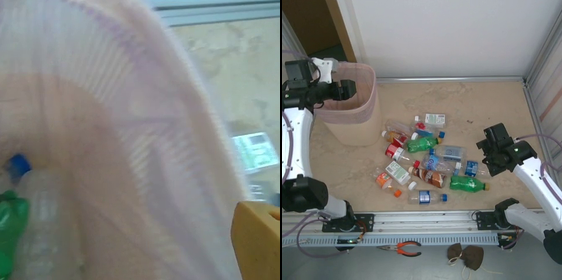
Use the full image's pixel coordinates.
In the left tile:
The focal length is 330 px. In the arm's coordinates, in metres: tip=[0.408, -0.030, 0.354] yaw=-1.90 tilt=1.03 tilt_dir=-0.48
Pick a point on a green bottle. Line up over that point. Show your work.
Green bottle: at (2, 230)
Spot straight below the gripper: (38, 278)
Error right in the picture ≈ -0.040 m
Error up in the picture ≈ 0.036 m
Picture right, in the arm's axes = (cos(yaw), sin(yaw)) = (cos(-1.90), sin(-1.90)) = (-0.323, -0.946)
Picture up, in the arm's axes = (-sin(yaw), cos(yaw)) = (0.946, -0.323)
Move = error right × picture right + error up × picture up = -0.040 × (-0.323, -0.946) + 0.036 × (0.946, -0.323) = (0.047, 0.026) m
New position = tip + move = (0.408, -0.030) + (0.047, 0.026) = (0.455, -0.004) m
Distance to move = √(0.047² + 0.026²) = 0.054 m
Lined up before the move (within 0.02 m)? 0.054 ≥ 0.02, so no
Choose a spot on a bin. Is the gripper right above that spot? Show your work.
Bin: at (115, 67)
Spot straight below the gripper: (38, 278)
Error right in the picture ≈ 0.026 m
Error up in the picture ≈ 0.118 m
Picture right, in the arm's axes = (cos(yaw), sin(yaw)) = (cos(-1.90), sin(-1.90)) = (-0.323, -0.946)
Picture up, in the arm's axes = (-sin(yaw), cos(yaw)) = (0.946, -0.323)
Move = error right × picture right + error up × picture up = 0.026 × (-0.323, -0.946) + 0.118 × (0.946, -0.323) = (0.103, -0.063) m
New position = tip + move = (0.408, -0.030) + (0.103, -0.063) = (0.511, -0.093) m
Distance to move = √(0.103² + (-0.063)²) = 0.121 m
Lined up (within 0.02 m)? 0.121 ≥ 0.02, so no
